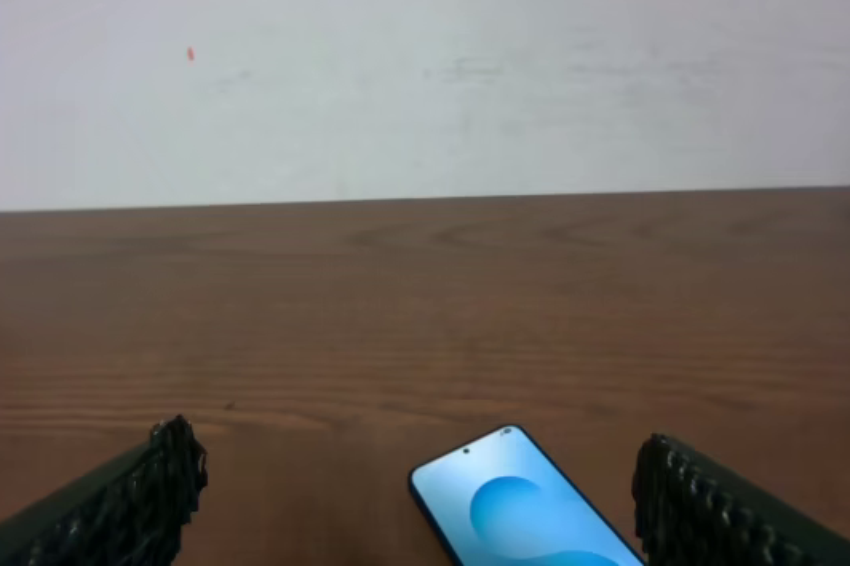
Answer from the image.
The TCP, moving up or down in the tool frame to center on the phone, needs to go 14.4 centimeters down.
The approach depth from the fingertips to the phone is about 10.6 centimeters.
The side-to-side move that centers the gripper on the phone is 4.7 centimeters right.
